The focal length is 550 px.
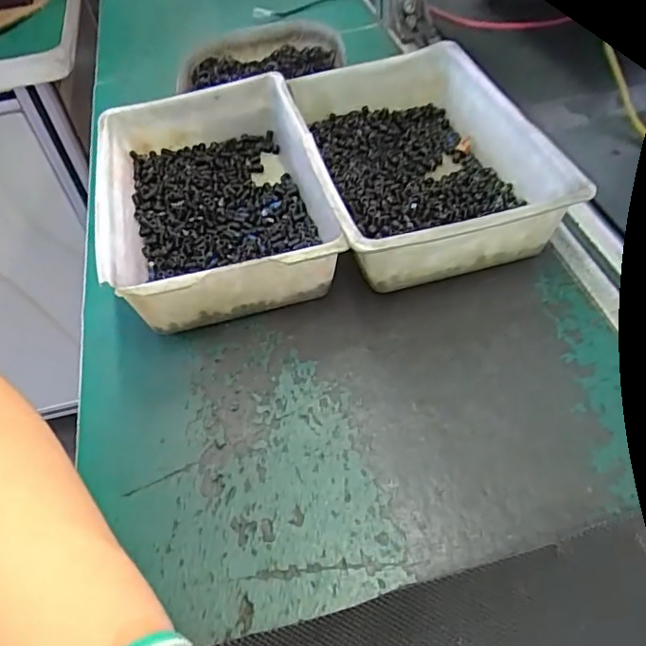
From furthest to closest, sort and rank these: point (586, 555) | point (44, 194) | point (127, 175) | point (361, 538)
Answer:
point (44, 194) > point (127, 175) > point (361, 538) > point (586, 555)

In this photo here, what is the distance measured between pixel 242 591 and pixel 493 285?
0.22 m

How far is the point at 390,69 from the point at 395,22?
15.4 centimetres

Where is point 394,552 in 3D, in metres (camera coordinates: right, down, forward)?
(0.032, 0.102, 0.245)

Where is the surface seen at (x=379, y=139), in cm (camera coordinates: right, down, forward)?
(4.2, -13.5, 40.7)

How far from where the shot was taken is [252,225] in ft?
1.24

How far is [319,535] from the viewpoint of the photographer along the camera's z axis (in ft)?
0.83

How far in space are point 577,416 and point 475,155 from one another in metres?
0.20

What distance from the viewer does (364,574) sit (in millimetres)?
241

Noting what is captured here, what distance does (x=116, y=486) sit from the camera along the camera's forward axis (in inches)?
10.89

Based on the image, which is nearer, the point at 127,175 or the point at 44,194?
the point at 127,175

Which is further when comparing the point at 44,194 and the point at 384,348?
the point at 44,194

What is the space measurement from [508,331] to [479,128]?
160 mm

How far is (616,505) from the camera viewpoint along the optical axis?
0.811 feet

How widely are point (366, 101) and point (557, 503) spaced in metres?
0.31

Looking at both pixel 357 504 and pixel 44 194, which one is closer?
pixel 357 504

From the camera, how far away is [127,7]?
30.17 inches

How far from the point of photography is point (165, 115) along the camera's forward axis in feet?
1.37

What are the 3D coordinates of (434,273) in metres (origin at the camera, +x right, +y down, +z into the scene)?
(0.066, -0.029, 0.326)

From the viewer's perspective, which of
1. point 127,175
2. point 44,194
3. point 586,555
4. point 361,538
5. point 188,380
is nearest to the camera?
point 586,555

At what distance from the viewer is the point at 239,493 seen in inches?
10.63

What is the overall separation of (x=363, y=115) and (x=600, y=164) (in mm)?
177

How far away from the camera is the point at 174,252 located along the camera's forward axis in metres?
0.37
